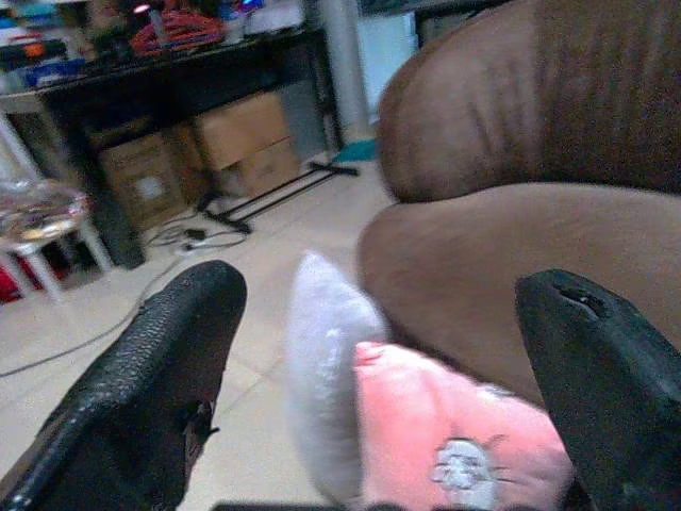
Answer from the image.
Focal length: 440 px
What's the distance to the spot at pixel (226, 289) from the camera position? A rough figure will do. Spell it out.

Nine centimetres

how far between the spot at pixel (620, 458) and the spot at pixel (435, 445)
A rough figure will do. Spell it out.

Forty-four centimetres

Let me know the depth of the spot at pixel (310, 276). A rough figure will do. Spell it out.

Seventy centimetres

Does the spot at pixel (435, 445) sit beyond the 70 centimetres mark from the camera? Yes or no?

No

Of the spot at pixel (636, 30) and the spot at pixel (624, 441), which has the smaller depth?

The spot at pixel (624, 441)

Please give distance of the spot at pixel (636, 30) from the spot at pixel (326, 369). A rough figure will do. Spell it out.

Seventy-three centimetres

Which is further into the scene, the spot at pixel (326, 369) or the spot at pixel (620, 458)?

The spot at pixel (326, 369)

